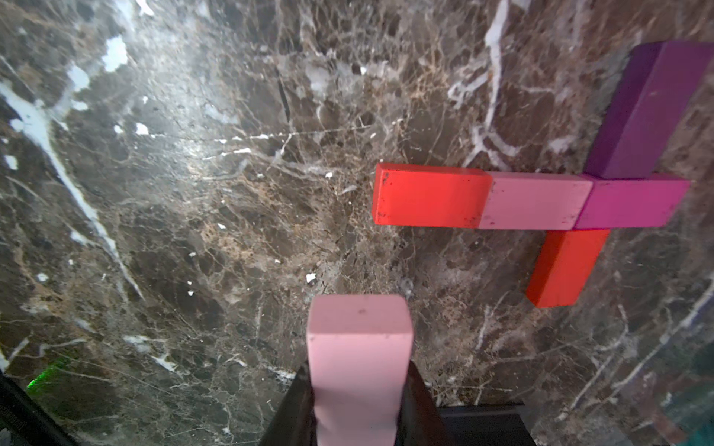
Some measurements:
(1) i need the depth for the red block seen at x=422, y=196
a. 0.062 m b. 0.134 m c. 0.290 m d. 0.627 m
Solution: b
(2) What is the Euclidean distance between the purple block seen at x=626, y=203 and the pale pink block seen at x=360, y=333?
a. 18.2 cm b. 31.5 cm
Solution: a
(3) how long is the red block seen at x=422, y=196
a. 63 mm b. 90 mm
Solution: a
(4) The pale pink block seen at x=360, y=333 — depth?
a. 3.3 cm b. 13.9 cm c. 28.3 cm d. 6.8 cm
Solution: d
